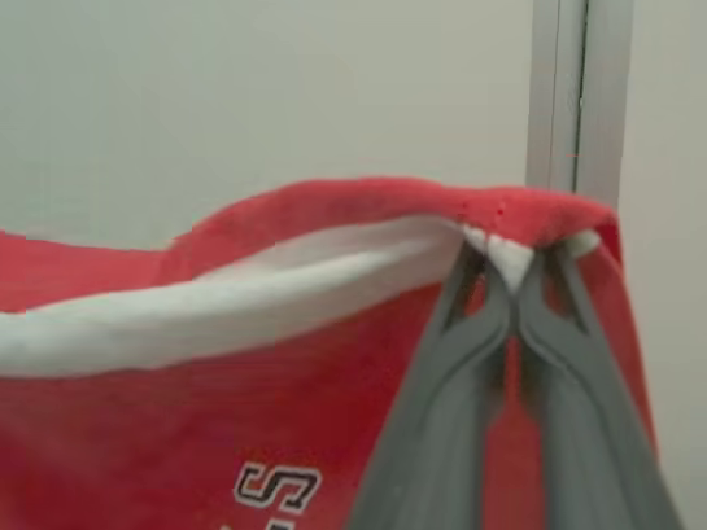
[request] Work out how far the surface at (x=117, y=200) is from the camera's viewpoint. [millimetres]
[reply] In camera coordinates, the surface at (x=117, y=200) has a depth of 675 millimetres.
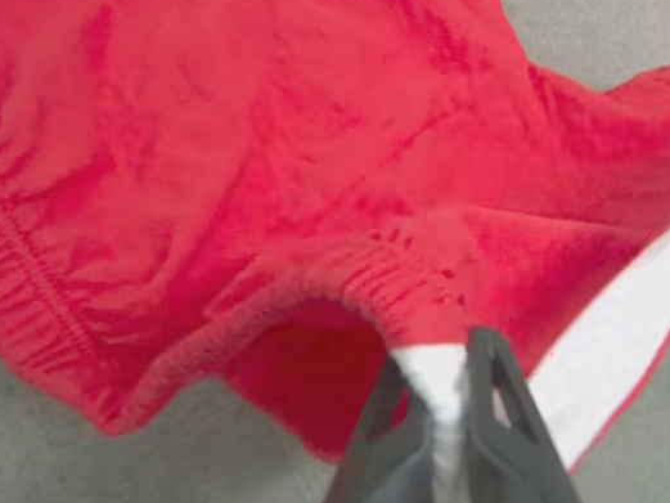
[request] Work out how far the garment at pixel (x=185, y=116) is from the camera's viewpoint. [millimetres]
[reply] In camera coordinates, the garment at pixel (x=185, y=116) has a depth of 199 millimetres.
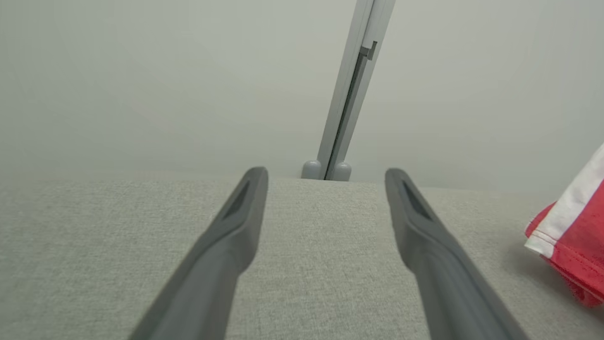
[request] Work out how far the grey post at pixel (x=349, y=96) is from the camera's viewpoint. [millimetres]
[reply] In camera coordinates, the grey post at pixel (x=349, y=96) has a depth of 627 millimetres.
